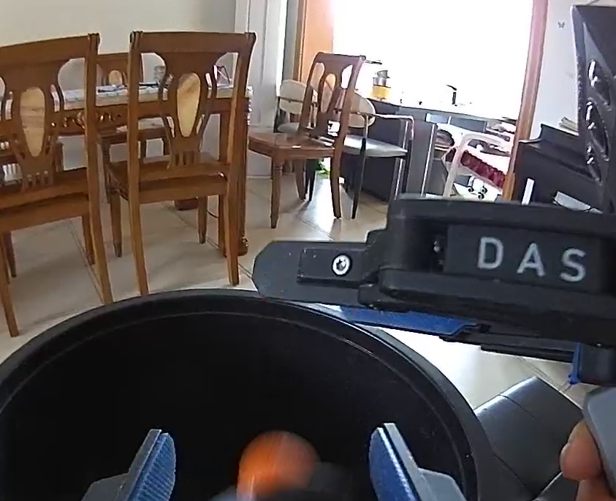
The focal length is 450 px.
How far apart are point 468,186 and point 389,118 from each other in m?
1.015

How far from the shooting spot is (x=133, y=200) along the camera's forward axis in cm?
153.2

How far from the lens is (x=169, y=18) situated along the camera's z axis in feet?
9.865

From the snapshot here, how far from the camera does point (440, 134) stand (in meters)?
3.269

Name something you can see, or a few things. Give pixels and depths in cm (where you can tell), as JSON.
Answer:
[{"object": "bin", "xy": [26, 393], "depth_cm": 21.1}, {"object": "blurred orange ball", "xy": [277, 458]}]

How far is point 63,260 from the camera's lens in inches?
75.41

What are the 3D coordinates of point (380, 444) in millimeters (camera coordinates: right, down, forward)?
(20, 50, 110)

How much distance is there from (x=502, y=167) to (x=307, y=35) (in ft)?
6.108

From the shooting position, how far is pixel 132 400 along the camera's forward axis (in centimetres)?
28.9

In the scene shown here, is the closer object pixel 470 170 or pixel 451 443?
pixel 451 443

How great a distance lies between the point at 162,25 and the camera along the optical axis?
300.1cm

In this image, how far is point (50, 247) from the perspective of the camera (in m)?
2.010

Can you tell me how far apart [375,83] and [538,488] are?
300.0 centimetres

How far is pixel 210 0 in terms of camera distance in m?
3.122

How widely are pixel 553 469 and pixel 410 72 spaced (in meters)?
4.191

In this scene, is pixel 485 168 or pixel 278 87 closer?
pixel 485 168

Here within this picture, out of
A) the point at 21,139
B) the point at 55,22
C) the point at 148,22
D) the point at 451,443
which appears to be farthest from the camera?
the point at 148,22

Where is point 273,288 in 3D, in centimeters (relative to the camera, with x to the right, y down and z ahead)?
(-1.1, 1.2, 14.1)
